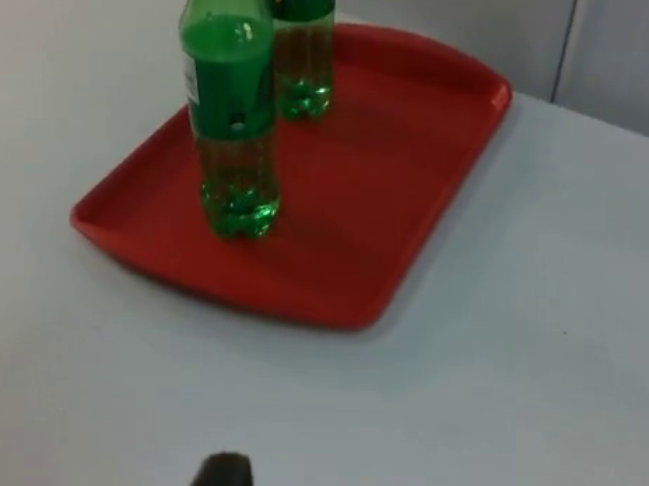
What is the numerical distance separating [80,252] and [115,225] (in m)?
0.037

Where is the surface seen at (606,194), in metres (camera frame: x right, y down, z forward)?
(0.227, -0.039, 0.705)

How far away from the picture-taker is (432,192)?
703 mm

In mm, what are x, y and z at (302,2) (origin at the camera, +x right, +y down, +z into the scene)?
(-18, -196, 703)

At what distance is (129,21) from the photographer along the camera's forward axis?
0.944 meters

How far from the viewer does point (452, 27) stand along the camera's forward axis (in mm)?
862

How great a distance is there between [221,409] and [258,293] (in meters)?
0.104

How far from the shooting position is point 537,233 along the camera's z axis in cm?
66.9

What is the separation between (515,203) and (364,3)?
326 millimetres

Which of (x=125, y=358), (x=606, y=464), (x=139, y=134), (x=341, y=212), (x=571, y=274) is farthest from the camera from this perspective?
(x=139, y=134)

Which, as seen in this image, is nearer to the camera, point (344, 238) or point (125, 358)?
point (125, 358)

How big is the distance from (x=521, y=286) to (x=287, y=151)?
0.797 feet

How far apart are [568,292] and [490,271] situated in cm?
5.6

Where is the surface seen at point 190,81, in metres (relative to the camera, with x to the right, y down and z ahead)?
(-0.090, -0.109, 0.575)

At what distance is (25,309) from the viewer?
0.605 m

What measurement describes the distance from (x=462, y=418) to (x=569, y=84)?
16.24 inches

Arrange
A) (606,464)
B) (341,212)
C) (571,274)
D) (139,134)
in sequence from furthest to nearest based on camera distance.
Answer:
(139,134), (341,212), (571,274), (606,464)

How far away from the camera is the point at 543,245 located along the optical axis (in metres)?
0.659

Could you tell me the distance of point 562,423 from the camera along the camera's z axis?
52.9 cm

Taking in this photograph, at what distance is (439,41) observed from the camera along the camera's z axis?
2.897 feet

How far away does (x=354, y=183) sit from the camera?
714mm

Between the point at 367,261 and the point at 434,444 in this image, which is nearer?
the point at 434,444

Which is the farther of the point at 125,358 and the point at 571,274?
the point at 571,274
